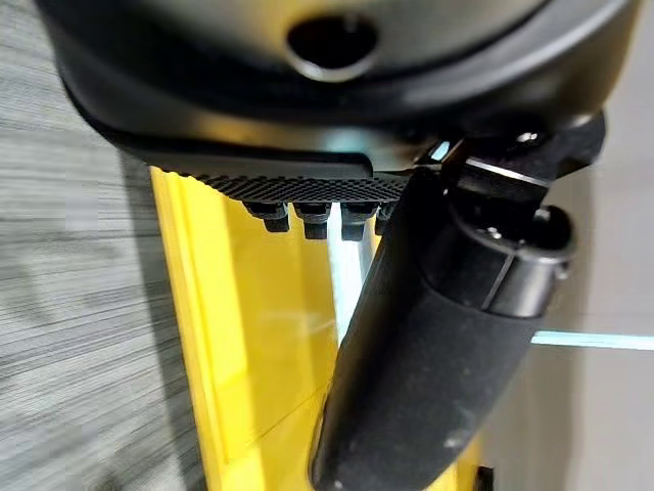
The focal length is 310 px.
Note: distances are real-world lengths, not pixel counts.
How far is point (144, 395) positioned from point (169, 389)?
53 millimetres

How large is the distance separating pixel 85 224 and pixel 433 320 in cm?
71.6

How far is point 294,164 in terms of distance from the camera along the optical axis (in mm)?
69

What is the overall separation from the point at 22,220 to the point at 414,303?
694 mm

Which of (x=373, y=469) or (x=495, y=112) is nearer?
(x=495, y=112)

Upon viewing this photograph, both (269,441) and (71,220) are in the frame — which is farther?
(269,441)

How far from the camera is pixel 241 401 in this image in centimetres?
61.9

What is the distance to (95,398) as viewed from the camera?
58.2cm

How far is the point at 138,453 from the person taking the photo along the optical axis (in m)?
0.640

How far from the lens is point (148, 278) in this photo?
0.671 metres

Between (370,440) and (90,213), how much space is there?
2.318ft

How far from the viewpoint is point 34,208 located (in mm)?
511

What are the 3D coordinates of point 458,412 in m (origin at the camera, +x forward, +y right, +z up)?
(0.074, 0.028, -0.037)

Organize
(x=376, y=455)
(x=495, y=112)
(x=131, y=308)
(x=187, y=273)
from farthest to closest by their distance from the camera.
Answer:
(x=131, y=308) > (x=187, y=273) > (x=376, y=455) > (x=495, y=112)

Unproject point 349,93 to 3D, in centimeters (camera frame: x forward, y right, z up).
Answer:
(5.1, 0.1, 2.7)

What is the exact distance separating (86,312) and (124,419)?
0.231m

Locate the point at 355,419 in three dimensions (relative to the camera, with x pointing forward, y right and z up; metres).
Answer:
(0.082, 0.003, -0.043)

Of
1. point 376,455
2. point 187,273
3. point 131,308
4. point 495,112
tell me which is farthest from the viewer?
point 131,308

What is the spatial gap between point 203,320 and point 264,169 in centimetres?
54.9

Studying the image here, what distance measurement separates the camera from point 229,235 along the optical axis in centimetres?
60.1

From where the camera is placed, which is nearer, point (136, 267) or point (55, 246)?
point (55, 246)

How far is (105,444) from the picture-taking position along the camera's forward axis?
59.1 centimetres

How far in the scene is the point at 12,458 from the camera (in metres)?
0.474
